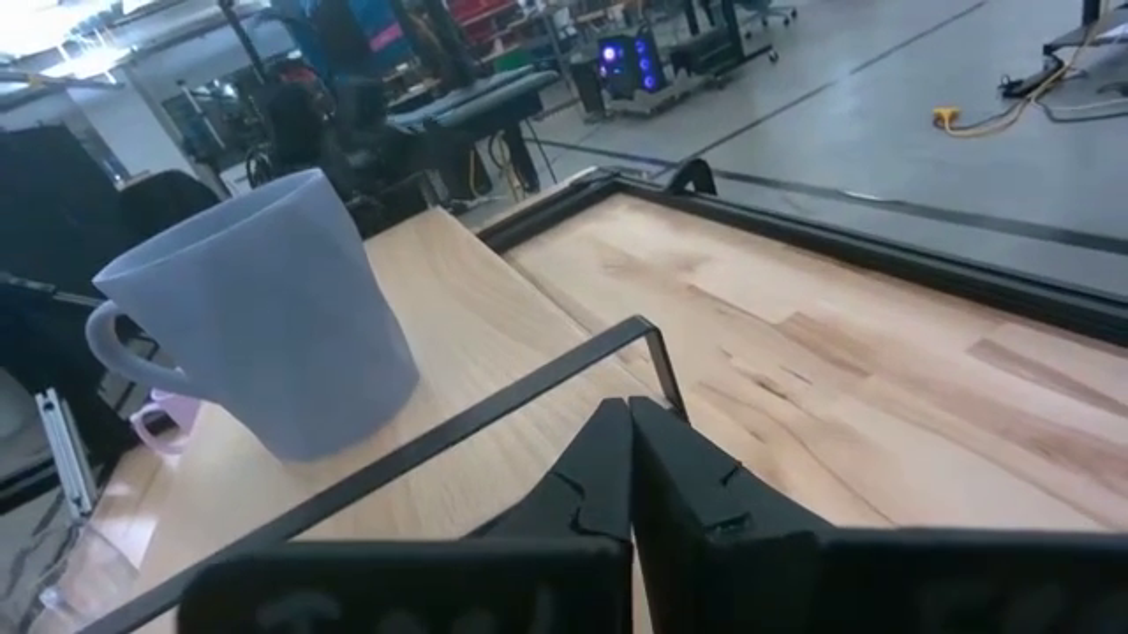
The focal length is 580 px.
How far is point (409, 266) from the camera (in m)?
0.401
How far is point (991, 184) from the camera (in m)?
2.113
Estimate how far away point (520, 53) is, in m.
4.904
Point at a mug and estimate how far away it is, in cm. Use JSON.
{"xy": [249, 289], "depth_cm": 18.8}
